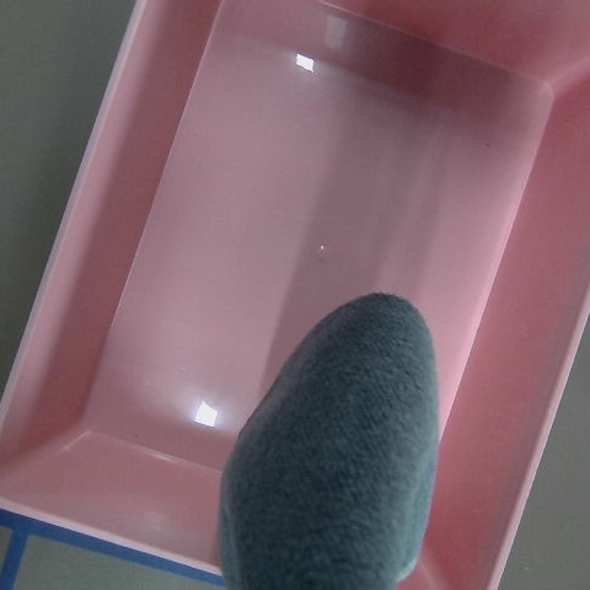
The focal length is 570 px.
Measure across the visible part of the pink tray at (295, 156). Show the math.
True span ≈ 24.3 cm
Opposite edges: (81, 169), (581, 334)
Apparent span = √((581 − 81)² + (334 − 169)²) = 527 px
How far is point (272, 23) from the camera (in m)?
0.359
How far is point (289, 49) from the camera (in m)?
0.360
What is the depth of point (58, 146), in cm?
35.6
